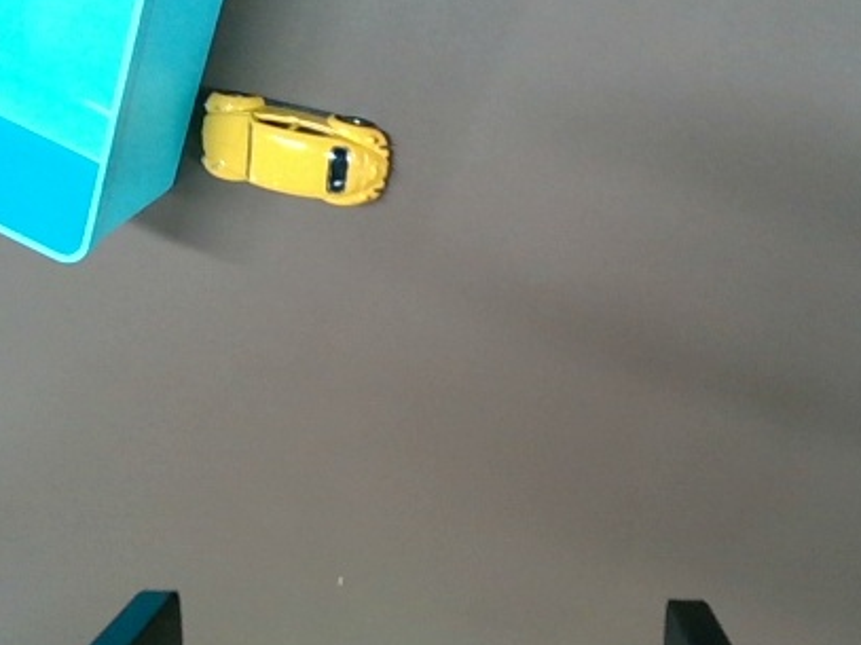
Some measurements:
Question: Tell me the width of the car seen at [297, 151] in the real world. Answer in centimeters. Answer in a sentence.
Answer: The car seen at [297, 151] is approximately 4.7 cm in width.

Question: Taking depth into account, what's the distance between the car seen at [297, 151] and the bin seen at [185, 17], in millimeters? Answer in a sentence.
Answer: From the car seen at [297, 151] to the bin seen at [185, 17] it is 83 mm.

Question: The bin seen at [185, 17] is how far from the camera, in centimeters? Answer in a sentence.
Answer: The depth of the bin seen at [185, 17] is 40.2 cm.

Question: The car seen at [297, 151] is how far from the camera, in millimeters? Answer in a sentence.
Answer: Measured from the camera, the car seen at [297, 151] is 434 mm away.

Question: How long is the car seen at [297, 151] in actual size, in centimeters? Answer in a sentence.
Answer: The maximum extent of the car seen at [297, 151] is roughly 10.7 cm.

